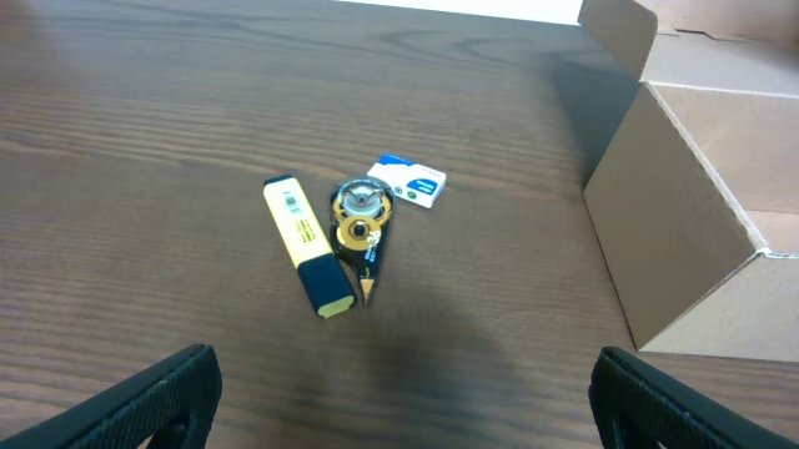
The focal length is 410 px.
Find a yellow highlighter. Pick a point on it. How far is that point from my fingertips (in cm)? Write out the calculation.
Where the fingertips would meet: pixel (398, 368), depth ≈ 9.5 cm
Yellow highlighter: pixel (328, 288), depth ≈ 23.5 cm
Forward = object depth - fingertip depth = 23.5 - 9.5 = 14.0 cm
Right of the fingertips ≈ -4.1 cm
Down from the fingertips ≈ 0.3 cm
Straight-line distance = sqrt(forward^2 + right^2 + down^2) = sqrt(14.0^2 + (-4.1)^2 + 0.3^2) = 14.6 cm
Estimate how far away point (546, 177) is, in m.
0.336
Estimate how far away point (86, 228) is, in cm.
26.7
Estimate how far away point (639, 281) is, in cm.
23.7
